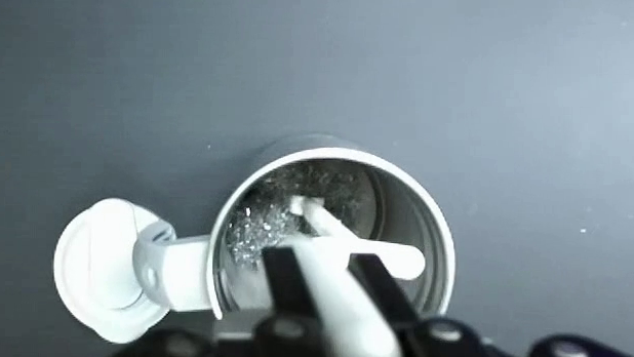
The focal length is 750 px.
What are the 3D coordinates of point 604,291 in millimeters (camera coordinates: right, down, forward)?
(178, 72, 509)

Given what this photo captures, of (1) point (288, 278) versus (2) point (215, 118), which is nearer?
(1) point (288, 278)

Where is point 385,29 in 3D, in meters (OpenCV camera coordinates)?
(0.041, -0.094, 0.497)

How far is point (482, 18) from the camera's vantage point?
1.633ft

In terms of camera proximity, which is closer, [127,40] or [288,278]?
[288,278]

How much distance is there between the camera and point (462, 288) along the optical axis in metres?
0.506

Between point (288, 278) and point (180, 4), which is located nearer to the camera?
point (288, 278)

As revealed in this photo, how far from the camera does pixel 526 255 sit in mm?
506

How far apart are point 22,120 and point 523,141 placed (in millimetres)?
329

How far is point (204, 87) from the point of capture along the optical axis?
1.627 ft

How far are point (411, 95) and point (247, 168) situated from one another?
0.114 m

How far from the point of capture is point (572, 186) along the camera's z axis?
0.504 meters

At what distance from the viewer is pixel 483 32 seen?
49.8cm

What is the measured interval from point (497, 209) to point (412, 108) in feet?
0.275

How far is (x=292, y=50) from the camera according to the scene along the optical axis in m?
0.496

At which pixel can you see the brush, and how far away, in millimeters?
[365, 347], 131 millimeters

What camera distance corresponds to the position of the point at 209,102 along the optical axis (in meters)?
0.496

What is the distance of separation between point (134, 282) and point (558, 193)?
276mm
